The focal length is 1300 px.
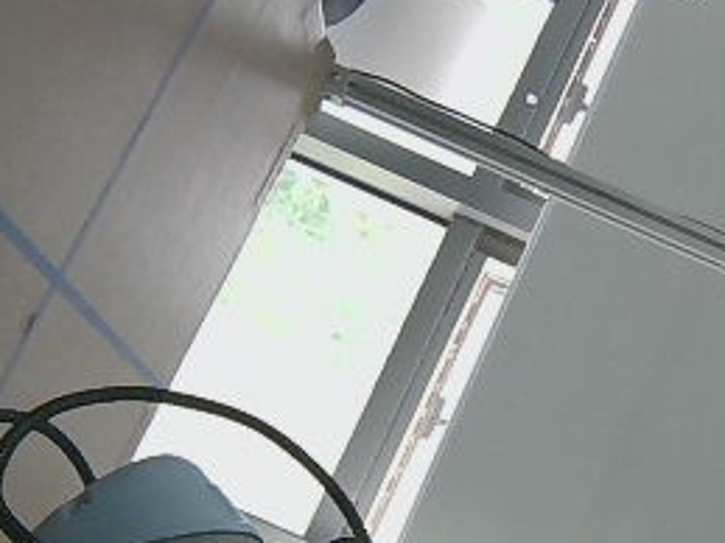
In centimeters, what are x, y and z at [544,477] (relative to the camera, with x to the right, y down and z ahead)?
(34.1, 38.6, 241.1)

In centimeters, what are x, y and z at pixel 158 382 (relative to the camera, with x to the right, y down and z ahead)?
(-20.3, 11.2, 133.2)

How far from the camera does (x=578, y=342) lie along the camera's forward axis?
2.451m

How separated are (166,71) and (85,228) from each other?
136 millimetres

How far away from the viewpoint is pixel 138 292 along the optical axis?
117.7 cm

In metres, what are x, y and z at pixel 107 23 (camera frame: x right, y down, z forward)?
(-0.165, -0.161, 0.908)

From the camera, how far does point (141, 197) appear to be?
109.1cm

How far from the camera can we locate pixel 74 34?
871 mm

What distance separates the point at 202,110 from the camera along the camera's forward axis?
114.2 cm

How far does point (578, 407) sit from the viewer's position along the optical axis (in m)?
2.428

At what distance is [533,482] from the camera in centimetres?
241.1

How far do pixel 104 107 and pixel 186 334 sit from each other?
1.448ft

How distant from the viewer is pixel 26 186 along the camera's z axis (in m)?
0.893

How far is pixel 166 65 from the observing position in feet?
3.388

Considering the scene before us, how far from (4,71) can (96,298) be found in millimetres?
312
